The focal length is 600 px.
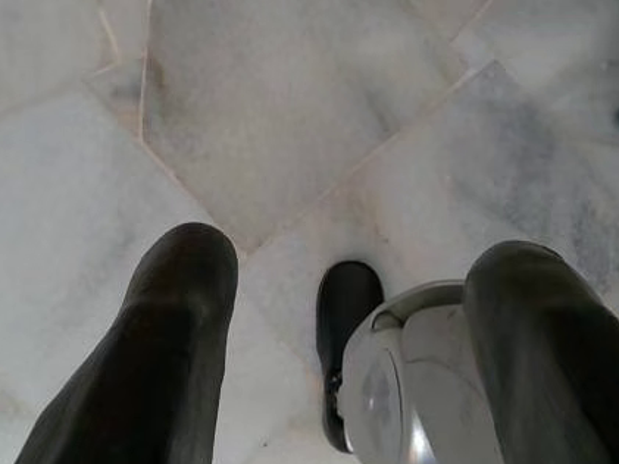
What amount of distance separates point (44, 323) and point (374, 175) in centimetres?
37.9

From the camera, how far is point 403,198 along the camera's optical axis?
62.6 centimetres

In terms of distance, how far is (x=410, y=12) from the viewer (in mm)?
627

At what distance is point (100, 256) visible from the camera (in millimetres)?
628

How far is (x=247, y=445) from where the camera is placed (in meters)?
0.620

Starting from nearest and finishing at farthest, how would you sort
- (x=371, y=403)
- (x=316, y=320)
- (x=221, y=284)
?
(x=221, y=284) < (x=371, y=403) < (x=316, y=320)

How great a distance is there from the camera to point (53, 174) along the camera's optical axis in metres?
0.631

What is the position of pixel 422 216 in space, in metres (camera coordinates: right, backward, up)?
(0.117, -0.625, 0.016)

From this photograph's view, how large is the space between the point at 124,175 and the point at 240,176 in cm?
12.2

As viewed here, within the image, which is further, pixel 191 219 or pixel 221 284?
pixel 191 219

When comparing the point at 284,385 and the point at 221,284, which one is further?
the point at 284,385

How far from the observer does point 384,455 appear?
30.4 cm

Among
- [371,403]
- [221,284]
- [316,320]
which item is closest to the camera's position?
[221,284]

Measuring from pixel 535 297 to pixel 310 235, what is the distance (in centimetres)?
54.5

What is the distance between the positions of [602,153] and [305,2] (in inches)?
13.68

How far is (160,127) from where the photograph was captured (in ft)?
2.065

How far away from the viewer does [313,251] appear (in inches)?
24.62

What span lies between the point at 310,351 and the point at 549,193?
0.979ft

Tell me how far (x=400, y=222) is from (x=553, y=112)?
196 millimetres

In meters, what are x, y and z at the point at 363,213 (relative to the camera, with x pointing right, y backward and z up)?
(0.056, -0.626, 0.019)

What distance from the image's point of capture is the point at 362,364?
34.8 centimetres

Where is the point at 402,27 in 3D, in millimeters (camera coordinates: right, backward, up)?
(96, -627, 214)
